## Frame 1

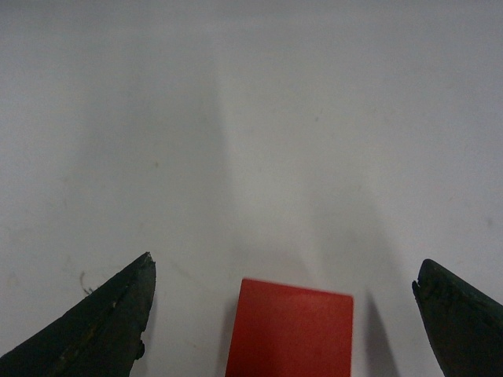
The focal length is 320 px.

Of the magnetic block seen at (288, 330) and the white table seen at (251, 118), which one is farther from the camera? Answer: the white table
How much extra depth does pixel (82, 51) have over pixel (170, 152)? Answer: approx. 1.2 in
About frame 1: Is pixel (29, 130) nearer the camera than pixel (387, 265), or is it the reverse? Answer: pixel (387, 265)
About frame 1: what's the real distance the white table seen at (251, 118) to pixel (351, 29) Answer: approx. 3.6 in
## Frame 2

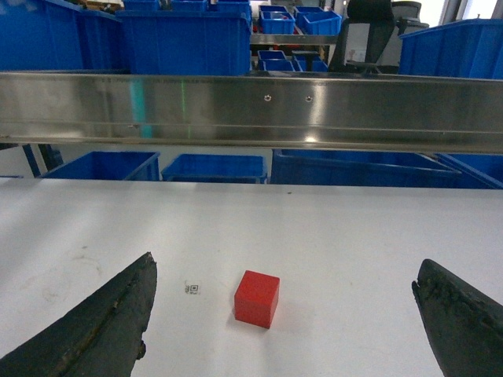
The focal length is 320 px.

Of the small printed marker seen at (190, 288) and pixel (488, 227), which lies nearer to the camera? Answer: the small printed marker seen at (190, 288)
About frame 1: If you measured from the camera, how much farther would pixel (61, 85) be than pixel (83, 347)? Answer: approx. 4.1 in
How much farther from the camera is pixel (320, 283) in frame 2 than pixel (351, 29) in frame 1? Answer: 6.3 in
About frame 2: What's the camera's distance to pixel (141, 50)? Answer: approx. 35.5 in
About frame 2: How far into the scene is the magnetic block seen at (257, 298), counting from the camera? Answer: approx. 11.3 in
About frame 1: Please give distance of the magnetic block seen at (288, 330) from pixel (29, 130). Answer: approx. 6.1 in
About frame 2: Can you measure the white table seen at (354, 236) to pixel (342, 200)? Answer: approx. 3.7 in
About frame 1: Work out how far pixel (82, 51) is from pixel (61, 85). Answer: approx. 1.0 in
